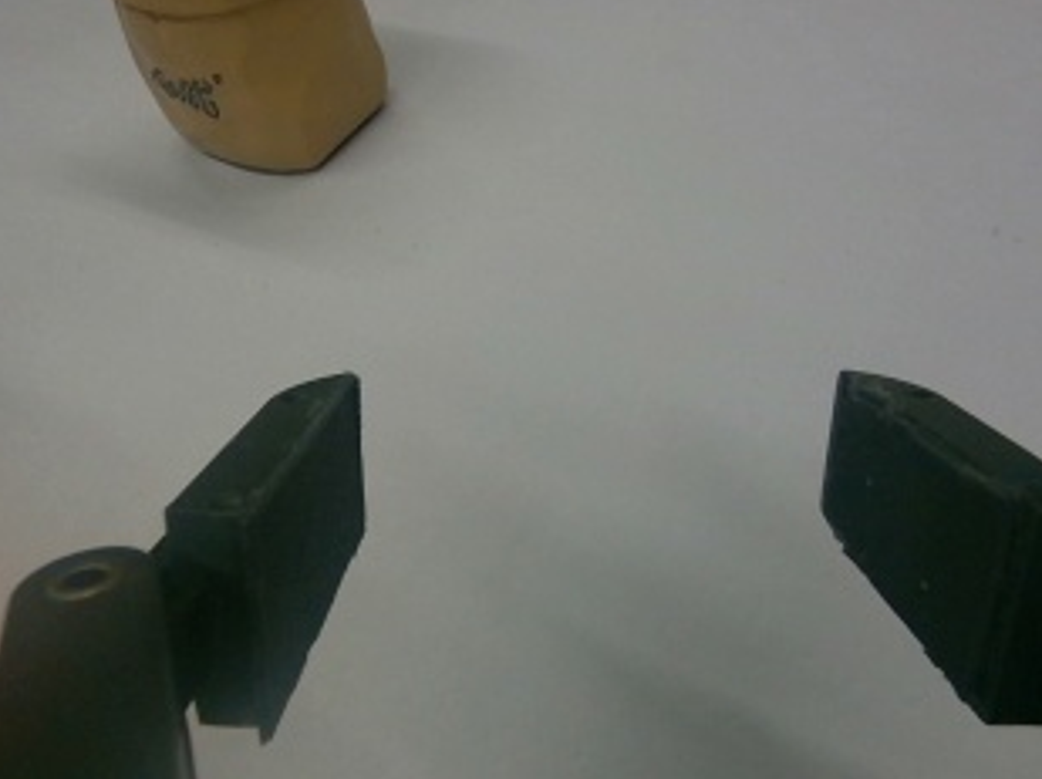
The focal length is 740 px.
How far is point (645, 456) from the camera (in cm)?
17.1
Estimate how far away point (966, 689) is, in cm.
7.5
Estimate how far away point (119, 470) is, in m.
0.189
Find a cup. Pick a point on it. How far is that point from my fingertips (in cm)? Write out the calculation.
Where the fingertips would meet: at (585, 419), depth ≈ 11.2 cm
Cup: at (257, 59), depth ≈ 22.0 cm
Forward = object depth - fingertip depth = 22.0 - 11.2 = 10.8 cm
Right of the fingertips ≈ -9.0 cm
Down from the fingertips ≈ -10.2 cm
Straight-line distance = √(forward² + right² + down²) = √(10.8² + (-9.0)² + (-10.2)²) = 17.4 cm
